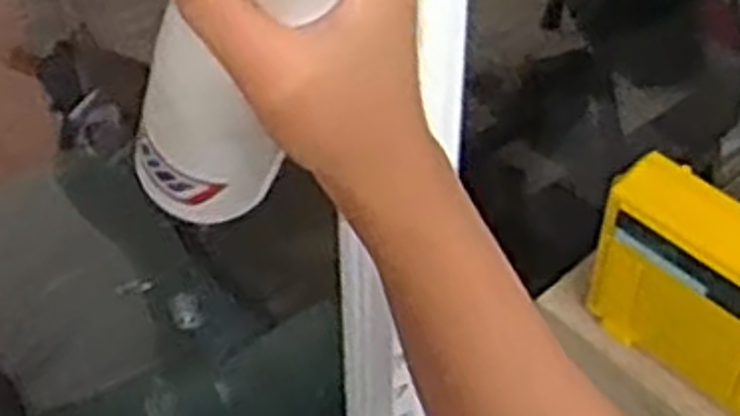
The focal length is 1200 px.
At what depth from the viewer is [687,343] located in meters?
1.04

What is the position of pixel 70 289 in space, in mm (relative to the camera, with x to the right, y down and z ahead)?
(-468, 125, 1915)

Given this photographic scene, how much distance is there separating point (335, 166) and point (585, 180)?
130.5cm

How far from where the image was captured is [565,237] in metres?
1.66

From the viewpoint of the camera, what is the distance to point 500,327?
0.39 metres

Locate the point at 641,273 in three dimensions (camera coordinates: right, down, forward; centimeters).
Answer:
(23.4, 5.6, 103.1)

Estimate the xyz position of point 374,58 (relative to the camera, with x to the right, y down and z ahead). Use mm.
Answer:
(2, -43, 345)

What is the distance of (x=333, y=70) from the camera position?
0.33m

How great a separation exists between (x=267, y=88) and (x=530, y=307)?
0.418 ft

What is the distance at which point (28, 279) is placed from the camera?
1.89 meters

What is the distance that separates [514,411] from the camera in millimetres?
398

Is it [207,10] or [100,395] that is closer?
[207,10]

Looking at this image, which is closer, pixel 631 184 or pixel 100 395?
pixel 631 184

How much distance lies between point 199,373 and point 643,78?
2.782 ft

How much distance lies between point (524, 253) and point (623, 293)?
642 mm

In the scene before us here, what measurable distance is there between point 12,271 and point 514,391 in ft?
5.23

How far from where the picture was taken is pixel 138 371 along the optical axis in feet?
6.40

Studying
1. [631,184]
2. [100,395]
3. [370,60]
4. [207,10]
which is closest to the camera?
[207,10]

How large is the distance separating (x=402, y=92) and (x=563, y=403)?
0.12 meters

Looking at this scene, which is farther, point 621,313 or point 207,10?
point 621,313

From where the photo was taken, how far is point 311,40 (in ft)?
1.07

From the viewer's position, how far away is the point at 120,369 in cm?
194.2

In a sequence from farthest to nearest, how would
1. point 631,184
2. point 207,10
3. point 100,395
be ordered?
point 100,395, point 631,184, point 207,10
